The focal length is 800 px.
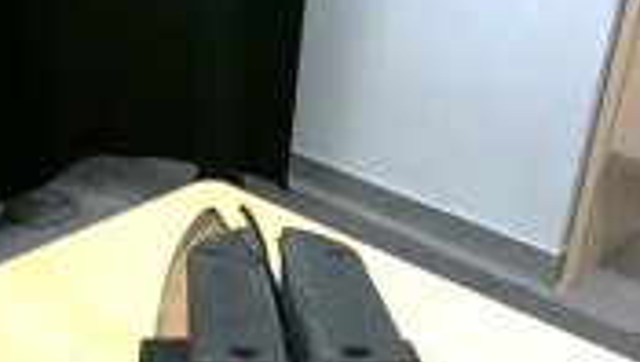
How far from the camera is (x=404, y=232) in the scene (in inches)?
76.77

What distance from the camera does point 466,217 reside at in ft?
6.089

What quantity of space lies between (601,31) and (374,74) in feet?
1.674

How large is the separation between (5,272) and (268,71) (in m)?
1.171

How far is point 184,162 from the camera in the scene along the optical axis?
6.497 feet

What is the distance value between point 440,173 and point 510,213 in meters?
0.178

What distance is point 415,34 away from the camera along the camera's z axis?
5.856 feet

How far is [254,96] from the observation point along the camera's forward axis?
180.0 cm

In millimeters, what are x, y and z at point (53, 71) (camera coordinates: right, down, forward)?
(-555, -229, 1611)

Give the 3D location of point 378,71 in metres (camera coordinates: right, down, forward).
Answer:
(0.124, -0.246, 1.872)

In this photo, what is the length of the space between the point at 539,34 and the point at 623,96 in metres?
0.192

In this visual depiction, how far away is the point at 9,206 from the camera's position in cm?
177.2

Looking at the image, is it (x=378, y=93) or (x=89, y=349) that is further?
(x=378, y=93)

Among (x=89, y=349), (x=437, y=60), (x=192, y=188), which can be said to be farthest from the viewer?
(x=437, y=60)

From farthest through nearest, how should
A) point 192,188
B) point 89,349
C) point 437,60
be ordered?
1. point 437,60
2. point 192,188
3. point 89,349

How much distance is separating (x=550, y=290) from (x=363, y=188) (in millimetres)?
503

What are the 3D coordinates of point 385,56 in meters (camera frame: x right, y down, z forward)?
(0.138, -0.275, 1.852)

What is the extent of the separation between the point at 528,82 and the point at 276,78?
0.511m

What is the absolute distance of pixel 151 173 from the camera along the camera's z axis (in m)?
1.935

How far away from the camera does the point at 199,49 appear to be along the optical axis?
174.8 cm

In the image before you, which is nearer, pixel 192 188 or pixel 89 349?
pixel 89 349

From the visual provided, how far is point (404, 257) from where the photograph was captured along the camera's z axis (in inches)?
72.85
